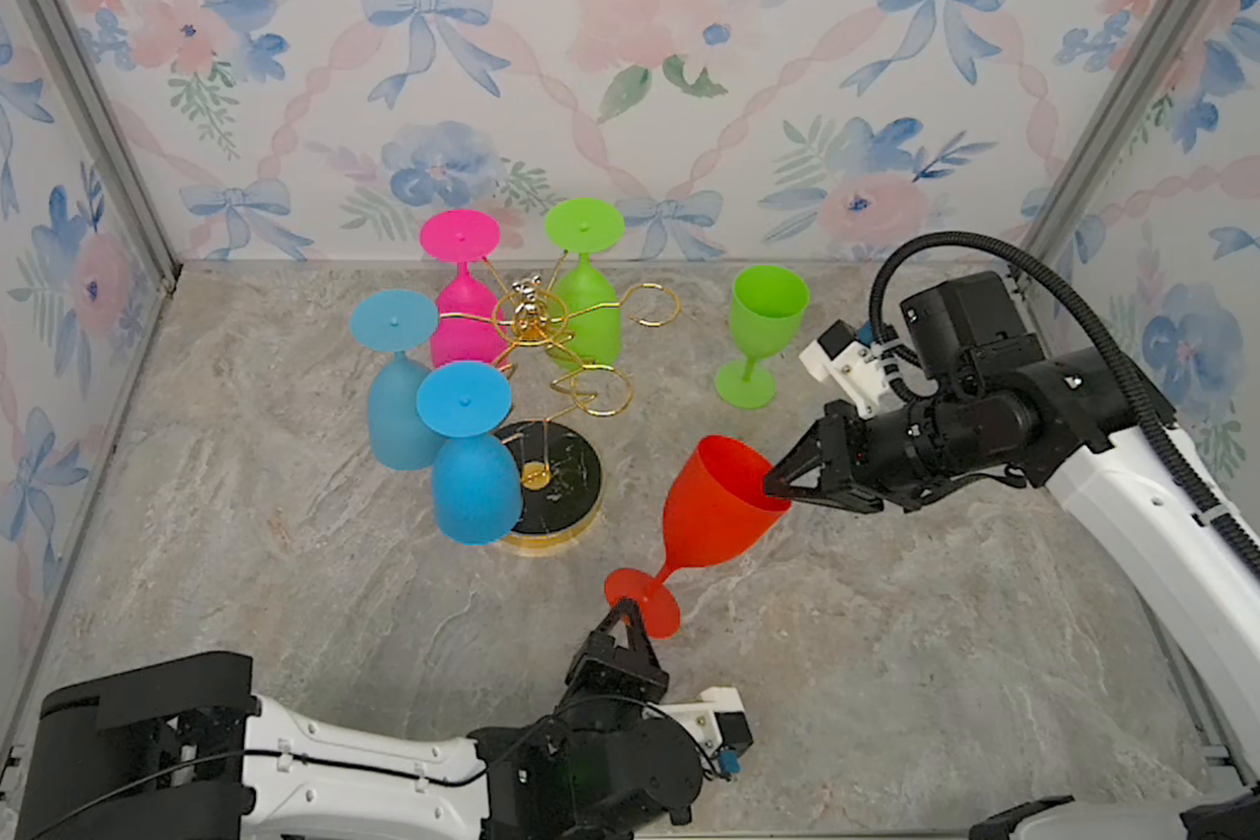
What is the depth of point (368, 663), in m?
0.894
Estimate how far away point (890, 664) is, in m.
0.896
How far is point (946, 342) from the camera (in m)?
0.605
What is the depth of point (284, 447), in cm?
105.4
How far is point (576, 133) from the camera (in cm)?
110.8
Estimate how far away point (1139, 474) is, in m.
0.485
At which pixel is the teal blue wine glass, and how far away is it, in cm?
(397, 322), 77.3 cm
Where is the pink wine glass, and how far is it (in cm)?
(470, 324), 77.5 cm
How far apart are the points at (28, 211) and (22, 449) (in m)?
0.252
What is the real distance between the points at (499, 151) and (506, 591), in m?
0.539
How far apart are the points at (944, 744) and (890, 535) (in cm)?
21.8
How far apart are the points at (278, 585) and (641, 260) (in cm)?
64.8
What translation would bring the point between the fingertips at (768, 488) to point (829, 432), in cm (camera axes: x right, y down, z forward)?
3.2, -5.0, -5.7
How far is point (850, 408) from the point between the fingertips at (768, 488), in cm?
10.7
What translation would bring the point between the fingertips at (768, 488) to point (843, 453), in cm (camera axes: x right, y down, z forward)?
2.9, -3.8, -9.6
